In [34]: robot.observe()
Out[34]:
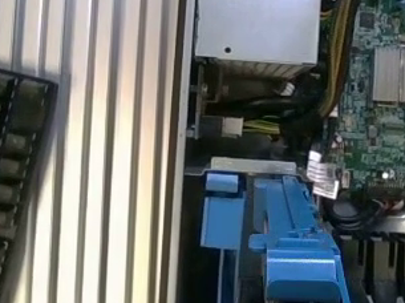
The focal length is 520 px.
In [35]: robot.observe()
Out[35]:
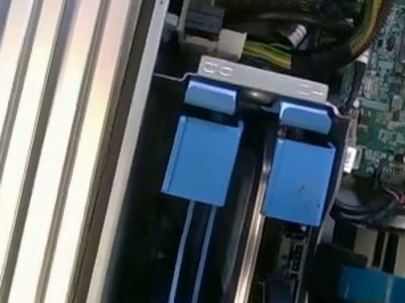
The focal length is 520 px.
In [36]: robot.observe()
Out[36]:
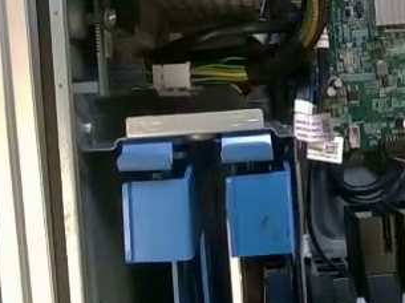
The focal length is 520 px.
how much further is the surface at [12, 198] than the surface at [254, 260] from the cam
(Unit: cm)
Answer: 16.6 cm.
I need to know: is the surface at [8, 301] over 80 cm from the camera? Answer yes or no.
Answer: No.
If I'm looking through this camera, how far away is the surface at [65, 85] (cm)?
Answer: 15.7 cm.
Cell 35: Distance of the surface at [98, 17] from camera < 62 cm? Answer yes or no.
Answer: Yes.
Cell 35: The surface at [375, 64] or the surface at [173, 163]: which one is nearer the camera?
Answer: The surface at [173, 163].
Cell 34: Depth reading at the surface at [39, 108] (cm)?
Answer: 40.9 cm.
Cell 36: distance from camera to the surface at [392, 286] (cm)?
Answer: 22.8 cm.
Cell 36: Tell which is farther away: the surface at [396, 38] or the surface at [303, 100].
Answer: The surface at [396, 38].
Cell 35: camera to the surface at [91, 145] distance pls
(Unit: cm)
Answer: 33.1 cm.
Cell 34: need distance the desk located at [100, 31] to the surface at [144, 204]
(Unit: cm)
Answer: 14.5 cm.
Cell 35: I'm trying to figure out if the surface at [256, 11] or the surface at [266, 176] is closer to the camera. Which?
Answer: The surface at [266, 176].
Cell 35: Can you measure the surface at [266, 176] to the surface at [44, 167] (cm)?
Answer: 19.0 cm.
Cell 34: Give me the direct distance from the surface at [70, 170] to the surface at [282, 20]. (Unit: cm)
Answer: 24.9 cm.
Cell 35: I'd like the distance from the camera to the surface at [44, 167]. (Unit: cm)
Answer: 33.3 cm.
